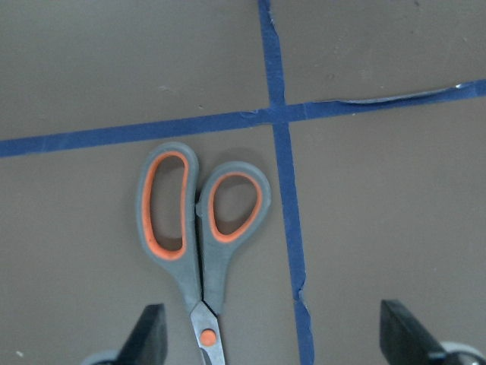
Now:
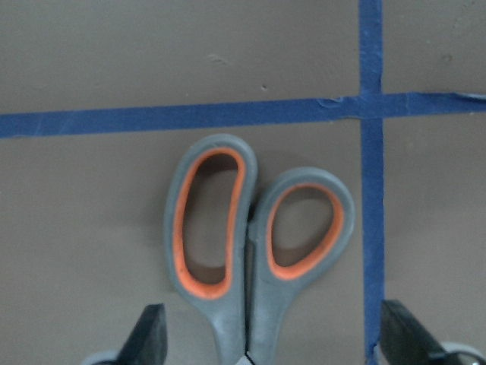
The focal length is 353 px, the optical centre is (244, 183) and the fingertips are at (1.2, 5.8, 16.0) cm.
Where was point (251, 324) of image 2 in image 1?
[204, 276]
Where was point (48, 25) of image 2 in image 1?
[45, 74]
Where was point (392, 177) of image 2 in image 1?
[299, 164]
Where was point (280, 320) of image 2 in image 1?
[224, 272]
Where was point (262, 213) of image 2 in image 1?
[204, 196]
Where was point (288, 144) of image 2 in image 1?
[220, 146]
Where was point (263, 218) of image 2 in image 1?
[205, 200]
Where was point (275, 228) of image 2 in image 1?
[216, 206]
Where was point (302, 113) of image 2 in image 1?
[229, 123]
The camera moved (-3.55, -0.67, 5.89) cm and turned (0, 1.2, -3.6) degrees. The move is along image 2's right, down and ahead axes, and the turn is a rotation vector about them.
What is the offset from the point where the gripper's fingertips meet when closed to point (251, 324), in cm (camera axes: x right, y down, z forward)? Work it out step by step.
Match in image 1: (204, 276)
Lens distortion: small
Corrected for the turn = (204, 276) rotated by (0, -1.2, 3.6) degrees = (191, 273)
Parallax in x = 191 - 251 = -60 px
Pixels from centre = 191 - 244 = -53 px
Depth = (focal length * move right - pixels from centre * move ahead) / parallax = (353 * (-3.55) - (-53) * 5.89) / (-60) = (-1253.15 - (-312.17)) / (-60) = -940.98 / (-60) = 15.7 cm
Right of the camera = (x - centre x) * depth / focal length = (251 - 244) * 15.7 / 353 = 0.3 cm
Down from the camera = (y - centre y) * depth / focal length = (324 - 183) * 15.7 / 353 = 6.3 cm
Offset = (right, down, depth) - fingertips = (0.3, 6.3, 15.7) - (1.2, 5.8, 16.0) = (-0.9, 0.5, -0.3) cm
Between the fingers? yes
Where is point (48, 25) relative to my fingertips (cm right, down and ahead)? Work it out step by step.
Match in image 1: (45, 74)
Lens distortion: small
Corrected for the turn = (45, 74) rotated by (0, -1.2, 3.6) degrees = (43, 60)
Parallax in y = 60 - 25 = 35 px
Pixels from centre = 60 - 183 = -123 px
Depth = (focal length * move down - pixels from centre * move ahead) / parallax = (353 * (-0.67) - (-123) * 5.89) / 35 = (-236.51 - (-724.47)) / 35 = 487.96 / 35 = 13.9 cm
Right of the camera = (x - centre x) * depth / focal length = (48 - 244) * 13.9 / 353 = -7.7 cm
Down from the camera = (y - centre y) * depth / focal length = (25 - 183) * 13.9 / 353 = -6.2 cm
Offset = (right, down, depth) - fingertips = (-7.7, -6.2, 13.9) - (1.2, 5.8, 16.0) = (-8.9, -12.0, -2.1) cm
Between the fingers? no
